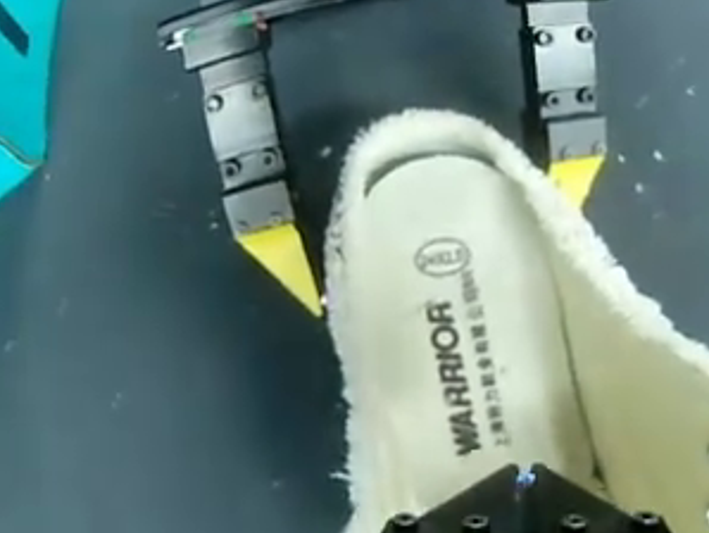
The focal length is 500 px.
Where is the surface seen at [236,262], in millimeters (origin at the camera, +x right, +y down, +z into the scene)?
(-47, -2, 193)

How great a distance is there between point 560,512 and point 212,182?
0.567ft

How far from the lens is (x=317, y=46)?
0.680 feet

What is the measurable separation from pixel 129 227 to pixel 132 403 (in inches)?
2.75

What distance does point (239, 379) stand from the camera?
185 mm

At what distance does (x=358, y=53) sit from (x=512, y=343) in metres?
0.138

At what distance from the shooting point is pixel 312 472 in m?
0.177

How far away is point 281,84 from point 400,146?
0.082 meters

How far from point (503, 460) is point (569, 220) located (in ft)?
0.263

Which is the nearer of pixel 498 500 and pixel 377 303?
pixel 498 500

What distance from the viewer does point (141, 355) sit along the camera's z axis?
0.190 m

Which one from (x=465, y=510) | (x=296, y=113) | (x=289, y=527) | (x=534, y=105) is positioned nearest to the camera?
(x=465, y=510)

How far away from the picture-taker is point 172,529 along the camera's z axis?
0.177 m

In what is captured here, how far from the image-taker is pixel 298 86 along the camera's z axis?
0.670 ft

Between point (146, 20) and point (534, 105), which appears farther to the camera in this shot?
point (146, 20)

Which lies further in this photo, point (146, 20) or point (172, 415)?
point (146, 20)

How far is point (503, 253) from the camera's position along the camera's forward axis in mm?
152

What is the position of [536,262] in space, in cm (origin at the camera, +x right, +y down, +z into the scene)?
(5.6, -0.1, 14.9)

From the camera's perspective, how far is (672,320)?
17.3 centimetres

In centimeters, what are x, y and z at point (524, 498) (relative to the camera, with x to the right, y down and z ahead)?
(3.3, 4.9, 9.2)

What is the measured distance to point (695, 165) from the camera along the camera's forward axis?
18.4cm

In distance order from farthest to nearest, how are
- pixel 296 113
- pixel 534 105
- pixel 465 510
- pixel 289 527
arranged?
1. pixel 296 113
2. pixel 289 527
3. pixel 534 105
4. pixel 465 510

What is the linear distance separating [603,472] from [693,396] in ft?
0.206
